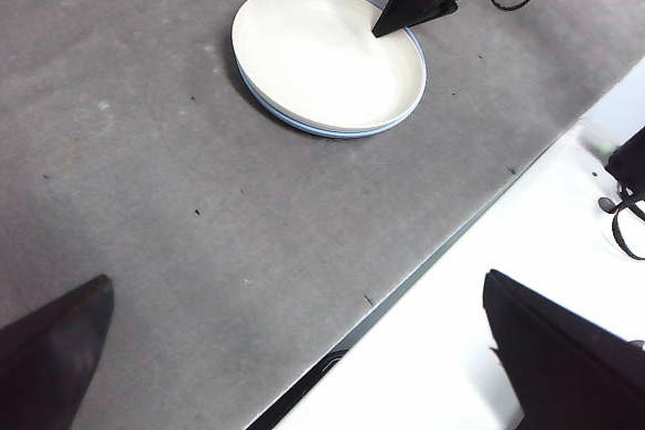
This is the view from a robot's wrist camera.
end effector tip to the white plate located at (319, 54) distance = 43.7cm
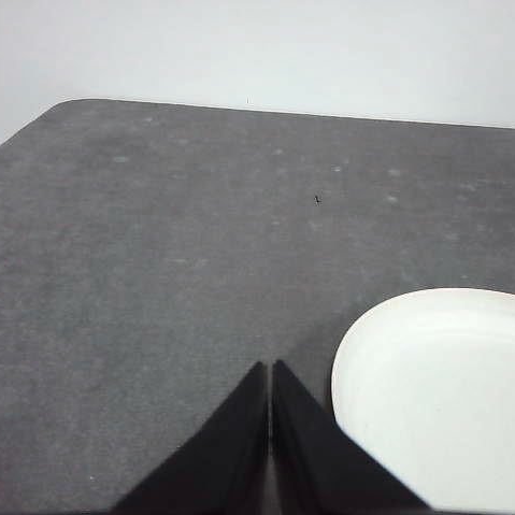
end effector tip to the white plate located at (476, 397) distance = 19.9cm
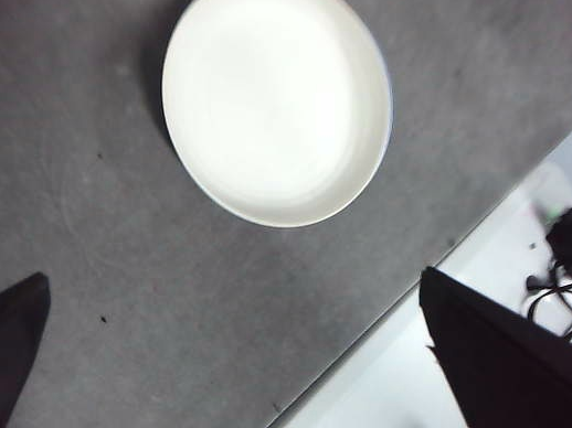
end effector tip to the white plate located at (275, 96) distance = 31.7cm
